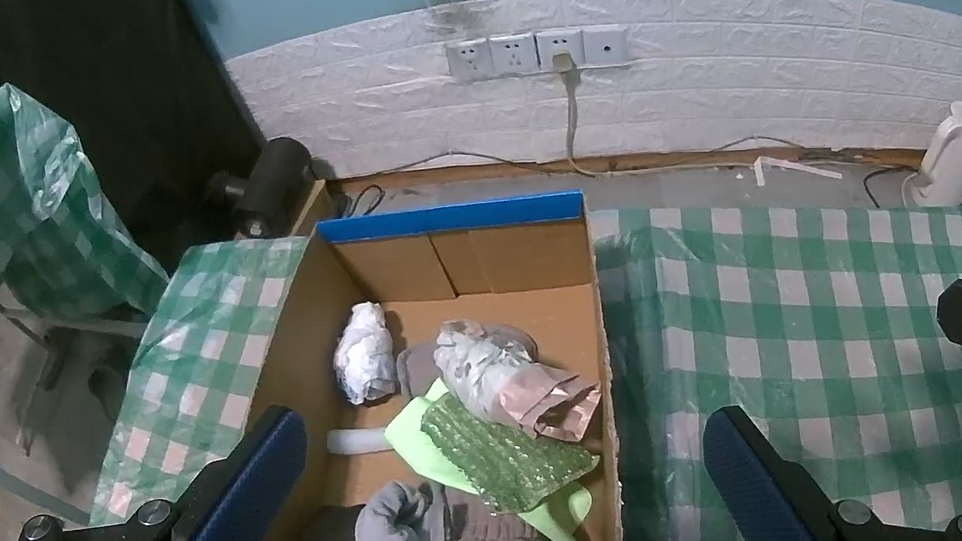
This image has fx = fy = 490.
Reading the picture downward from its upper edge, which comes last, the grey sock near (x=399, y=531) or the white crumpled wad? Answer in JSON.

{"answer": "the grey sock"}

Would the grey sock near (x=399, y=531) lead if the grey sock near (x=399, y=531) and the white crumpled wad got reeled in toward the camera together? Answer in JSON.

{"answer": "yes"}

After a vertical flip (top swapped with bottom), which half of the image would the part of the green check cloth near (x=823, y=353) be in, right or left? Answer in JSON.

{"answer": "right"}

